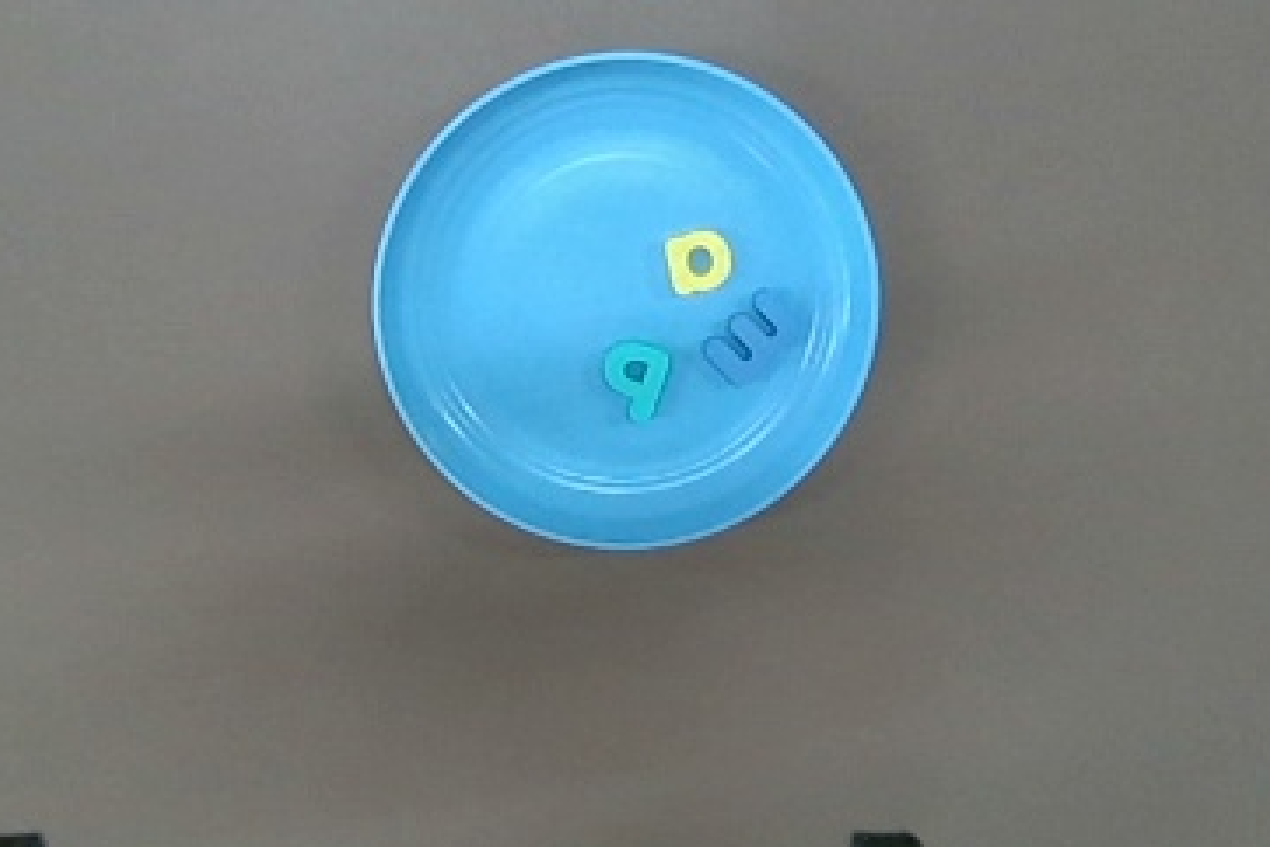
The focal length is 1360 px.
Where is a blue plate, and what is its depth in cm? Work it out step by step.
Pixel: (624, 274)
Opposite edges: (376, 301), (876, 301)
Size in the image = 876 − 376 = 500 px
Actual size ≈ 19.5 cm
Distance = focal length × actual size / size in the image = 1360 × 19.5 / 500 = 53.0 cm
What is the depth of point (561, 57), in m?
0.532
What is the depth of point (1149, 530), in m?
0.571
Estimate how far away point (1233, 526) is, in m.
0.571
